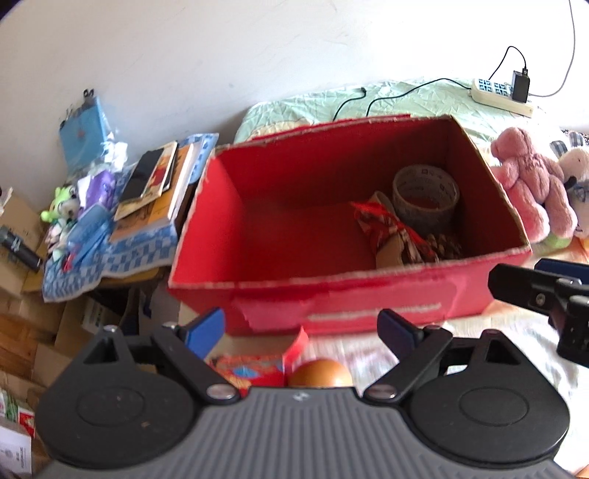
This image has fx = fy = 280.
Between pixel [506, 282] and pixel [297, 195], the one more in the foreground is pixel [506, 282].
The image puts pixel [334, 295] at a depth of 18.9 cm.
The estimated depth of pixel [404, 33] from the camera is 46.0 cm.
